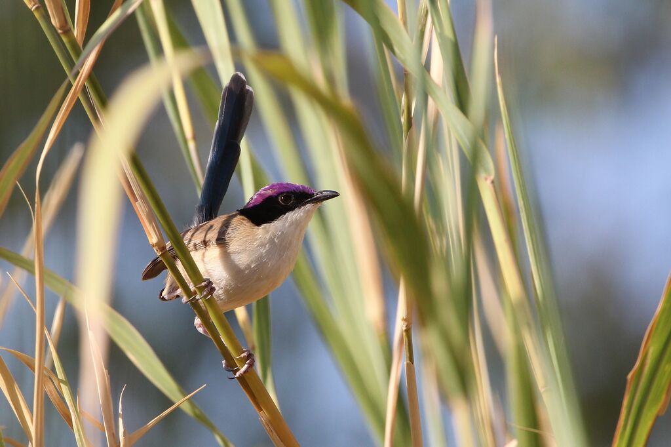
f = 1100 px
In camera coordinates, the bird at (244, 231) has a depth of 34.0 cm.
